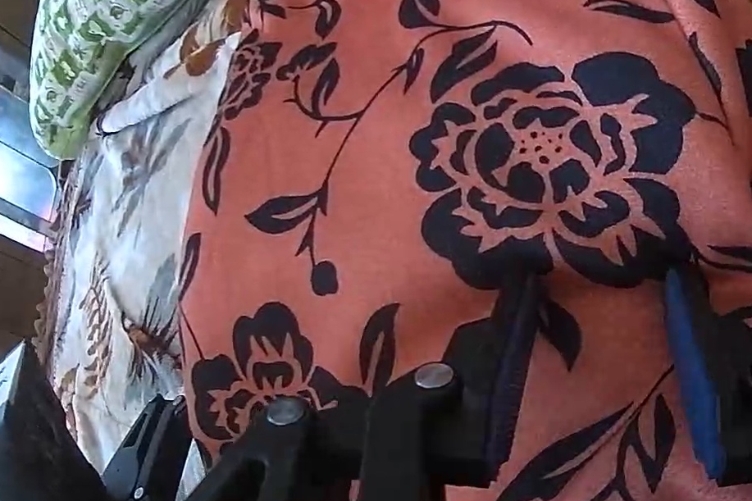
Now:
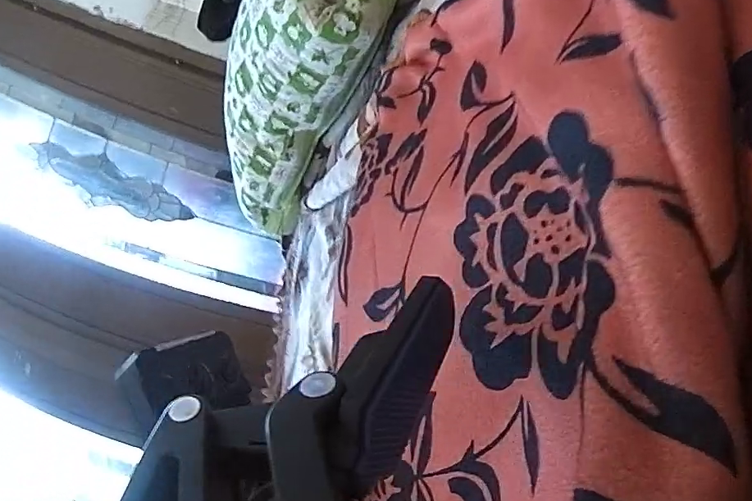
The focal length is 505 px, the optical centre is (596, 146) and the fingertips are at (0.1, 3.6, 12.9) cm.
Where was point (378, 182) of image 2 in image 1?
[269, 87]
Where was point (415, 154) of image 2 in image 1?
[323, 65]
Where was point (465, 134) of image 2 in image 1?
[416, 50]
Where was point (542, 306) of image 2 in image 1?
[541, 210]
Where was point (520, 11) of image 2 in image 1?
out of view
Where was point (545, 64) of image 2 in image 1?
[568, 6]
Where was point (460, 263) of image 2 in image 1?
[414, 167]
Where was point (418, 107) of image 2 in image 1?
[316, 21]
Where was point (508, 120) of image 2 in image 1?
[483, 44]
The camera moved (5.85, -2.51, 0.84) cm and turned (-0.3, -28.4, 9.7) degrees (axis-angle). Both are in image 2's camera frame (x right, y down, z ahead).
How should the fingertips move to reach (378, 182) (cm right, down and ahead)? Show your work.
Same point in image 1: (269, 87)
Lens distortion: too large to triangulate
Depth by eye ≈ 21.2 cm
Right of the camera ≈ -9.8 cm
Down from the camera ≈ 1.6 cm
Offset = (right, down, depth) - fingertips = (-9.8, 1.6, 21.2) - (0.1, 3.6, 12.9) = (-9.9, -2.0, 8.3) cm
Between the fingers? no
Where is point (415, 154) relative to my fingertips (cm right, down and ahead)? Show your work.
Same point in image 1: (323, 65)
Lens distortion: too large to triangulate
Depth by eye ≈ 19.6 cm
Right of the camera ≈ -7.4 cm
Down from the camera ≈ 0.3 cm
Offset = (right, down, depth) - fingertips = (-7.4, 0.3, 19.6) - (0.1, 3.6, 12.9) = (-7.5, -3.3, 6.7) cm
Between the fingers? no
